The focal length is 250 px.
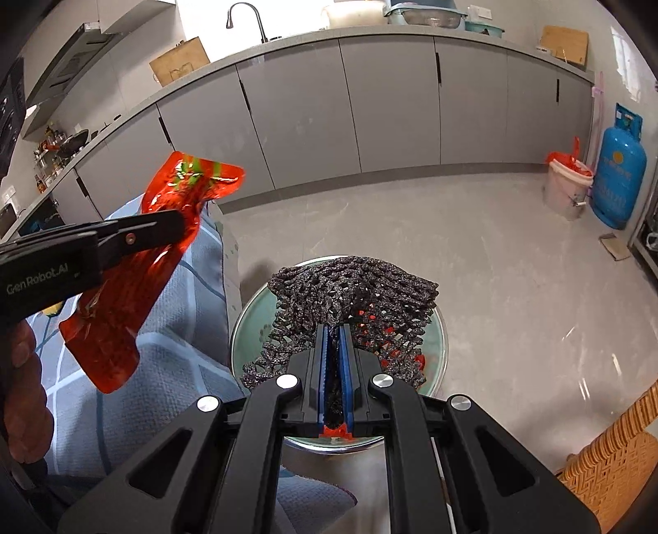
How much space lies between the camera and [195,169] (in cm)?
13.9

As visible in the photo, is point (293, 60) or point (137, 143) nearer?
point (293, 60)

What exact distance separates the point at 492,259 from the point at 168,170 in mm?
909

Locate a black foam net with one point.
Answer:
[354, 287]

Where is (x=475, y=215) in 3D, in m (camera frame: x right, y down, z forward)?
(0.608, -0.230, 0.915)

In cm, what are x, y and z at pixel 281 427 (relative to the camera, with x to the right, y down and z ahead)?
(-1.4, 4.6, 6.3)

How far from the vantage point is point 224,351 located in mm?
234

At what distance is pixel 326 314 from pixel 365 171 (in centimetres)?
112.8

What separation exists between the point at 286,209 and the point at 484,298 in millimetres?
932

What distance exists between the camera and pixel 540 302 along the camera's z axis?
0.593m

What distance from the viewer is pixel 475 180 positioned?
3.589ft

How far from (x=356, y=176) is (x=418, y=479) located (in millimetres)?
1227

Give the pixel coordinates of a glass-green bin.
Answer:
(247, 321)

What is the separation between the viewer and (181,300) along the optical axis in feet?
0.640

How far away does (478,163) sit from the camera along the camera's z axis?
1.075 m

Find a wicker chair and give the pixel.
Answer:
(609, 452)

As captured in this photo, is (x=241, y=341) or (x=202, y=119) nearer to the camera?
(x=241, y=341)

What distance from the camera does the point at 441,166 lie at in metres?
1.109

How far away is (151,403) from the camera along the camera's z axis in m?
0.110

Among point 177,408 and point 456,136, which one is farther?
point 456,136
